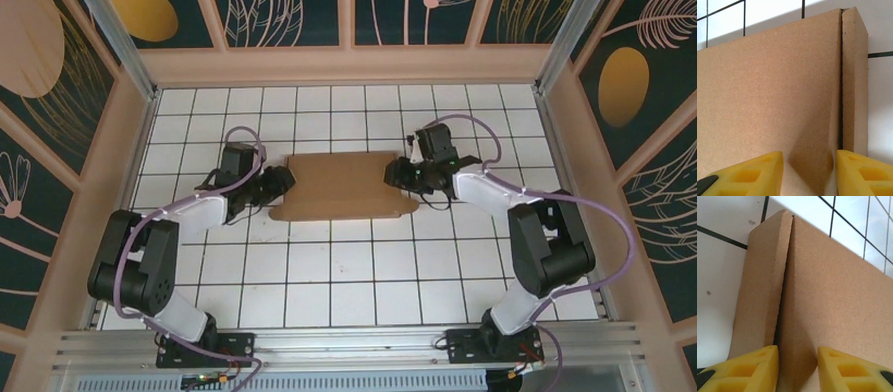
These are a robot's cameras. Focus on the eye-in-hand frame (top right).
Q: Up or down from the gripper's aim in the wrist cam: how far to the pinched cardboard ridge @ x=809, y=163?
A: 0.1 centimetres down
